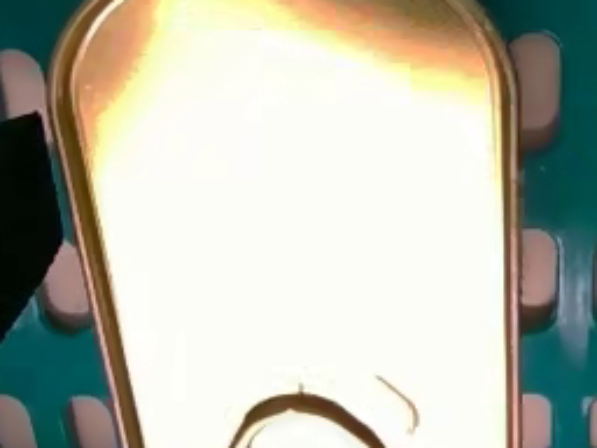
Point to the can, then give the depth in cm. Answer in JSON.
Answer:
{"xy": [299, 281], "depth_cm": 12.0}

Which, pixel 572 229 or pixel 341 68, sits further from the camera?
pixel 572 229

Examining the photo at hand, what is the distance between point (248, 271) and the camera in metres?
0.121

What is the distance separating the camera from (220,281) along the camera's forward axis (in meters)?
0.122

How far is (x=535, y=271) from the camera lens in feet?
0.561

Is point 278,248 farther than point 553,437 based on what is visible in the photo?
No

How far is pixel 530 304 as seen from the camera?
0.174 m

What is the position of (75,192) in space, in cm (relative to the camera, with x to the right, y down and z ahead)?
(-2.8, -0.4, 11.9)

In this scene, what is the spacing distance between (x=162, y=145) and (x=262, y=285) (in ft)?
0.075

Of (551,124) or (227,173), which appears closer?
(227,173)

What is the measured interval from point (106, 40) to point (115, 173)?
0.017 m

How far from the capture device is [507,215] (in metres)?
0.112

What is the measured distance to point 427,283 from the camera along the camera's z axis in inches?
4.64

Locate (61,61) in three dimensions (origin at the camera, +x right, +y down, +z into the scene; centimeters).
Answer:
(-2.8, -1.9, 11.0)

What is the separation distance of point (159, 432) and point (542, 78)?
0.084m

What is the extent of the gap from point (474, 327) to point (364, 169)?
0.027 metres

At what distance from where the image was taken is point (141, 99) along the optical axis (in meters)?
0.111

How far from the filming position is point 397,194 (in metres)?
0.112
